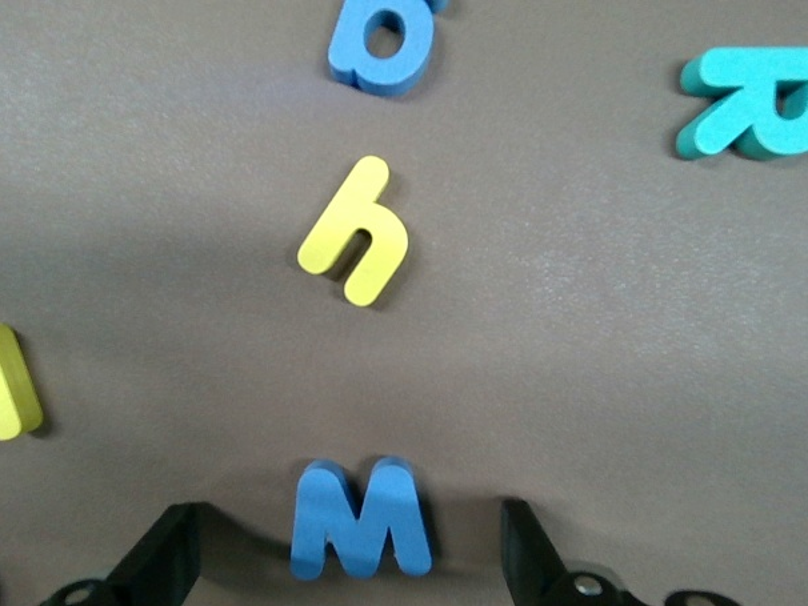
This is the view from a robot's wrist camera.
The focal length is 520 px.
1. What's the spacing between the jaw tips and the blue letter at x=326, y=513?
approximately 0.027m
